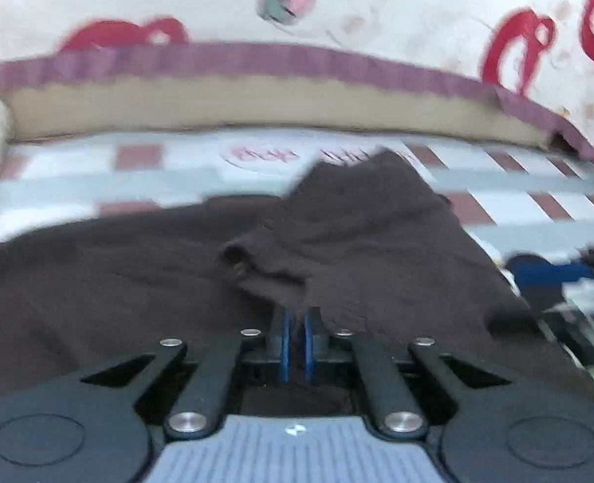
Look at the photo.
The distance between the camera and the point at (430, 14) comes out to 46 centimeters.
The point at (104, 41) has a depth from the camera of 40 centimeters.
The point at (187, 69) sits 45 centimeters from the camera.
The point at (206, 391) lies at roughly 7 centimeters from the camera.
The distance between the lens and the point at (479, 229) is 36 centimeters.
Of the point at (395, 124) and the point at (523, 216), nearest the camera position is the point at (523, 216).
